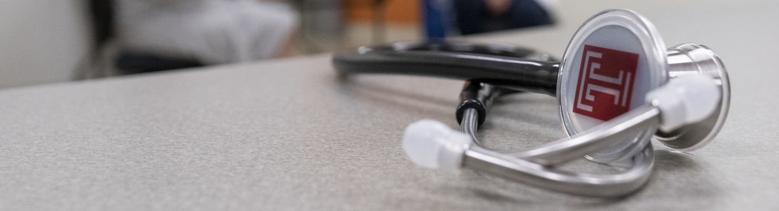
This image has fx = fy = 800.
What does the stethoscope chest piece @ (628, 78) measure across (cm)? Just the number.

5

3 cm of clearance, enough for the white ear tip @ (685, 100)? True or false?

True.

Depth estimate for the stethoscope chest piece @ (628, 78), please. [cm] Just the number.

25

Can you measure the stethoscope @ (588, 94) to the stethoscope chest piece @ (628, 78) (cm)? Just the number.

2

